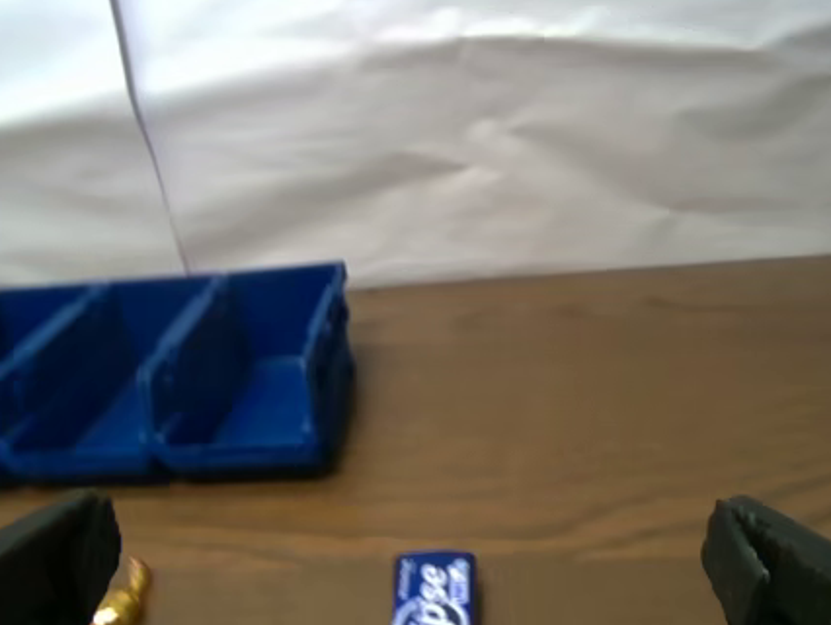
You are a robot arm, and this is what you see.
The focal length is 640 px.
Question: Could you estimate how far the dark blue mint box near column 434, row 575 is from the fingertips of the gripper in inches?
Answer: 8.4 inches

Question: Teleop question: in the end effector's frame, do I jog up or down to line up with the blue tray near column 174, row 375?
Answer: down

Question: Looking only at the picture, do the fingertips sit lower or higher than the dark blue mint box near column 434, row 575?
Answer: higher

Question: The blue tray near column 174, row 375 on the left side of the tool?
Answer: yes

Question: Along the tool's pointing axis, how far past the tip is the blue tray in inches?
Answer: 9.8 inches

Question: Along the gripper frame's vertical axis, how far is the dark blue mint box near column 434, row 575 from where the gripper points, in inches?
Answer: 6.9 inches down

